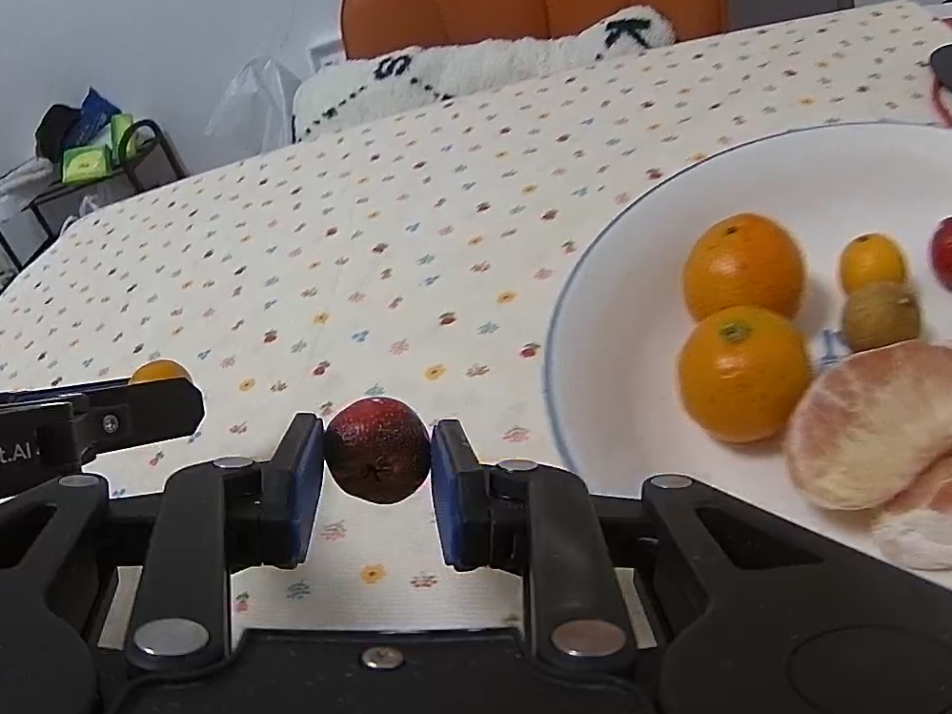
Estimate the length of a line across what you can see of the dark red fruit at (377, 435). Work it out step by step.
Physical size ≈ 2.1 cm
Opposite edges: (377, 397), (377, 503)
Size in the image = 503 − 397 = 106 px
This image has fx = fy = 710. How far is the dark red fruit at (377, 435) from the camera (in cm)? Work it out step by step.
Distance = focal length × physical size ÷ size in the image = 710 × 2.1 ÷ 106 = 14.1 cm
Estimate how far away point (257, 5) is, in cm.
170.1
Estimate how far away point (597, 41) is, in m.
0.627
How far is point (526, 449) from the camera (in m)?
0.220
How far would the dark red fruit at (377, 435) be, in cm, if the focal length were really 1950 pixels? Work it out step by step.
Distance = focal length × physical size ÷ size in the image = 1950 × 2.1 ÷ 106 = 38.6 cm
